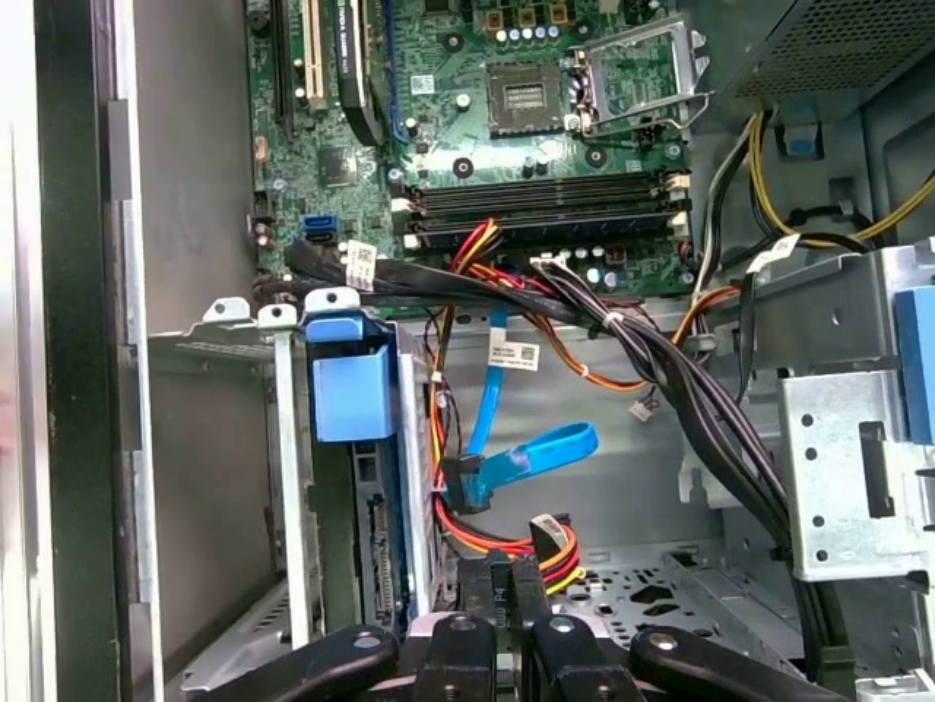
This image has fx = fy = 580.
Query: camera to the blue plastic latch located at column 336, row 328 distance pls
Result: about 178 mm
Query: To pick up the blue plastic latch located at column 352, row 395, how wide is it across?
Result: about 24 mm
